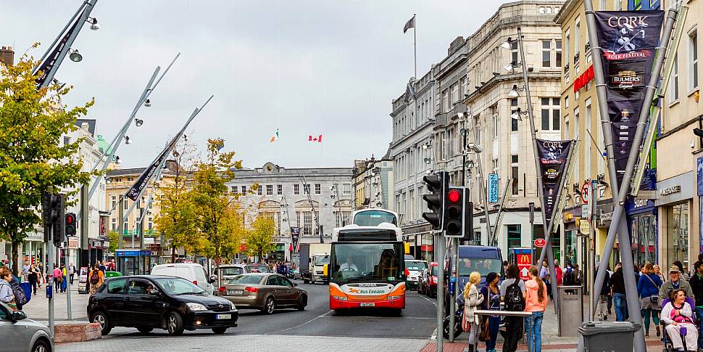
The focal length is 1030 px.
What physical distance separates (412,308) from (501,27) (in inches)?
1224

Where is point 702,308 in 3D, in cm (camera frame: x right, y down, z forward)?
(636, 239, 1875)

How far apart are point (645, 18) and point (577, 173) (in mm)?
30097

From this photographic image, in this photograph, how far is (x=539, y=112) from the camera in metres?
64.9

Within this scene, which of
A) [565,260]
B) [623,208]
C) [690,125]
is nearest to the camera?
[623,208]

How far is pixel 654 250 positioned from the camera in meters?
33.4

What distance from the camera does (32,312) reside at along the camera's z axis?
35406 mm

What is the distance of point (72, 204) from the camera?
104ft

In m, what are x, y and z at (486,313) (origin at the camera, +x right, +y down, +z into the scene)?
(2.34, 2.38, 17.95)

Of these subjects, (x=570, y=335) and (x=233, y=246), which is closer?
(x=570, y=335)

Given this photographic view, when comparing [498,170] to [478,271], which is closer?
[478,271]

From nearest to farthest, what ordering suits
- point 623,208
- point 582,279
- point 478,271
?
point 623,208, point 478,271, point 582,279

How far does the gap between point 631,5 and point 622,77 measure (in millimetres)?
20762

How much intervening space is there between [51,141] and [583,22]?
22.9 meters

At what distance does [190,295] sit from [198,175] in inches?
1247

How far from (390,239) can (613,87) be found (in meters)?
18.0

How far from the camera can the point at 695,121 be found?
2780cm

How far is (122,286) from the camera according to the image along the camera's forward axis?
25.5 meters

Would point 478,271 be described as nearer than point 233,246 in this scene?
Yes

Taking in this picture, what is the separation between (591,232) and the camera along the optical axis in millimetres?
21062

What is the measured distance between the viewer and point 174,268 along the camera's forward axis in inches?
1463

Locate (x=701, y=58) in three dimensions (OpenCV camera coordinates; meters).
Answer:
(9.28, -3.11, 27.41)

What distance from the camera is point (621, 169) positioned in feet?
54.4
